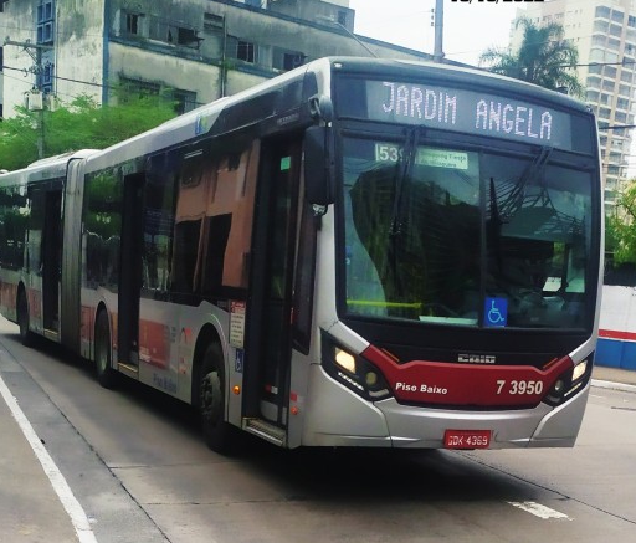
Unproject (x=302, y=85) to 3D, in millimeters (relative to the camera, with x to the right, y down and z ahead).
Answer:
(-125, -1501, 7029)

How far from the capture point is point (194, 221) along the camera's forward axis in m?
9.20

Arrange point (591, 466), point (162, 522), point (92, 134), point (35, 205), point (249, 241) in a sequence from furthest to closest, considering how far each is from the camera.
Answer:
point (92, 134)
point (35, 205)
point (591, 466)
point (249, 241)
point (162, 522)

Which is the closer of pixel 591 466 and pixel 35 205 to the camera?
pixel 591 466

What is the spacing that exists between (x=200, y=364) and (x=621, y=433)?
6.43m

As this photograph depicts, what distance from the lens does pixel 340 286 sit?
651 centimetres

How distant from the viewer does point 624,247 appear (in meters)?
20.5

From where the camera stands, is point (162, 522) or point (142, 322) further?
point (142, 322)

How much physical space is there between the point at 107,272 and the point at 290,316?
19.5ft

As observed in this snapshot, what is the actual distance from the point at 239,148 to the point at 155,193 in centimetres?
274

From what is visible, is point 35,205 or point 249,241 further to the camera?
point 35,205

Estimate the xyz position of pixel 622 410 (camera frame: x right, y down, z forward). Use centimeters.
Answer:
(526, 240, 1493)

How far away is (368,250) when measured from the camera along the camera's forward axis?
658 centimetres

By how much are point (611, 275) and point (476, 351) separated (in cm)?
2256

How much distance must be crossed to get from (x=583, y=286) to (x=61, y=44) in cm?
4160

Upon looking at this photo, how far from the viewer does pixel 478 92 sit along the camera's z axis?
709 cm

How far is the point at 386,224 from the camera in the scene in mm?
6617

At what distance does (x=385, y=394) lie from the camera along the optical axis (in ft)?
21.6

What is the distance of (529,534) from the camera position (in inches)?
254

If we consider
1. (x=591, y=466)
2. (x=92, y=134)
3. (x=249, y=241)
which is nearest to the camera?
(x=249, y=241)

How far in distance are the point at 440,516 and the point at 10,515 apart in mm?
3210

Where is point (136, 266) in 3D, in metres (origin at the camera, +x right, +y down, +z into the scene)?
(-2.37, -0.06, 11.39)

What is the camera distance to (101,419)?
10.2 metres
